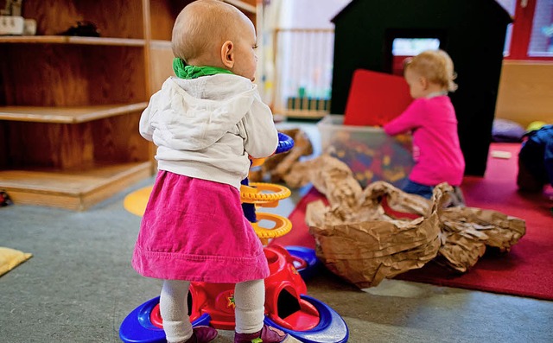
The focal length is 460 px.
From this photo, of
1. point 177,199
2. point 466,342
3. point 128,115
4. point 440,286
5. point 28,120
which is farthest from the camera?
point 128,115

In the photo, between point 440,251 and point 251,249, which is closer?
point 251,249

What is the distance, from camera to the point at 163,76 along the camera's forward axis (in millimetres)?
2389

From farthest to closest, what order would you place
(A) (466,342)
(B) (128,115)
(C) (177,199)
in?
(B) (128,115) → (A) (466,342) → (C) (177,199)

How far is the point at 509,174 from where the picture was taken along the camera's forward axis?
8.30ft

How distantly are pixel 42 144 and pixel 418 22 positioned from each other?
6.53ft

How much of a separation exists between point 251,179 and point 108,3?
109 cm

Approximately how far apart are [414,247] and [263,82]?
11.0ft

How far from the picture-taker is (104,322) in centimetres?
108

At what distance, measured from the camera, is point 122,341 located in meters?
0.99

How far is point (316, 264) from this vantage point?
4.36 ft

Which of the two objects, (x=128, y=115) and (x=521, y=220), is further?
(x=128, y=115)

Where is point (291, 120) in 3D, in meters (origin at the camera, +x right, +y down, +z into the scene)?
(0.16, -0.52, 4.70)

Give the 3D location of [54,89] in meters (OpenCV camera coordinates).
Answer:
(-1.05, -0.39, 2.17)

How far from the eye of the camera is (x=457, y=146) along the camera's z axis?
1870 mm

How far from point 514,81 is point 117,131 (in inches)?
113

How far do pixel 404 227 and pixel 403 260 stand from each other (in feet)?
0.29

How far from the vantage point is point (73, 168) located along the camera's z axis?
7.18 ft

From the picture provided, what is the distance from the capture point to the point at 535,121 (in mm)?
3490

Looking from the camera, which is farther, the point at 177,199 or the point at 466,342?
the point at 466,342

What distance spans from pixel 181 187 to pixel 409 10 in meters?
1.98

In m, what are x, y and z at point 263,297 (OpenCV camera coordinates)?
(-0.03, 0.25, 0.92)

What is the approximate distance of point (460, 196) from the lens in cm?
187
